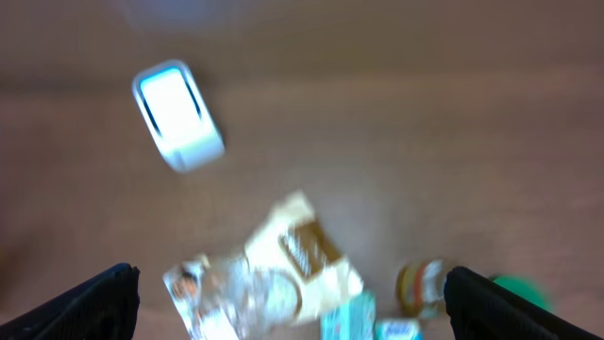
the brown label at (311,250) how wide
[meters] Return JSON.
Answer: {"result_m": 0.053}
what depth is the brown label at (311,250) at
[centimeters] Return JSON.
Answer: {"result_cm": 40.1}
